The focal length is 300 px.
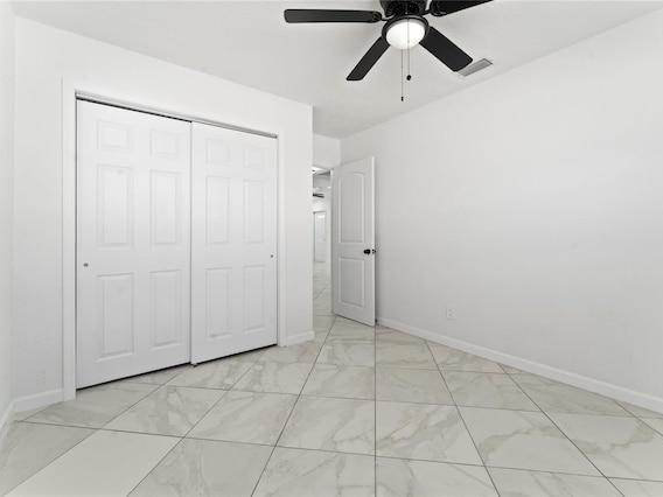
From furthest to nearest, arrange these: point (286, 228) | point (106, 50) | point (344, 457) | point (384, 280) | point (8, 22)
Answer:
1. point (384, 280)
2. point (286, 228)
3. point (106, 50)
4. point (8, 22)
5. point (344, 457)

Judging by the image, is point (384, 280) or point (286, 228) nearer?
point (286, 228)

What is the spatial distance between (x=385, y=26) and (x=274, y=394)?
242 centimetres

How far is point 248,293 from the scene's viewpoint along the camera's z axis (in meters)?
2.83

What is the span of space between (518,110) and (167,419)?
11.2 ft

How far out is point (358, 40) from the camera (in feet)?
6.82

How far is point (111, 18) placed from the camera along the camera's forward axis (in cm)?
193

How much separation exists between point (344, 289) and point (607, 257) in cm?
273

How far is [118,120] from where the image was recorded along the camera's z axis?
222 cm

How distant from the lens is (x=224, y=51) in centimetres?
225

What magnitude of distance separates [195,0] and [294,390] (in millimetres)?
2572

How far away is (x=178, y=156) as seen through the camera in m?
2.47

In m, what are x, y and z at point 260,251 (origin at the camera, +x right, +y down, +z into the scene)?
(-0.68, 0.03, 2.90)

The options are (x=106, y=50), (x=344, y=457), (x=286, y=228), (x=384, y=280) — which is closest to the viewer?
(x=344, y=457)

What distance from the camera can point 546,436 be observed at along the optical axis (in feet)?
5.29

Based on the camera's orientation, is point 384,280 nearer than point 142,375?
No

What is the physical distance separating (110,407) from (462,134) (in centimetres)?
353

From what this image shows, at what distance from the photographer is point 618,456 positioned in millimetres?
1463

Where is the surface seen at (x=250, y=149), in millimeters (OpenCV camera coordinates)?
(-760, -929, 2813)

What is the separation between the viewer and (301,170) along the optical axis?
10.2 feet

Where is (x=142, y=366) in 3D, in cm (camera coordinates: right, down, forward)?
(-147, 93, 235)

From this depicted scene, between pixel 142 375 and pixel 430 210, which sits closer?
pixel 142 375

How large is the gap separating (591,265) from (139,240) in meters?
3.35
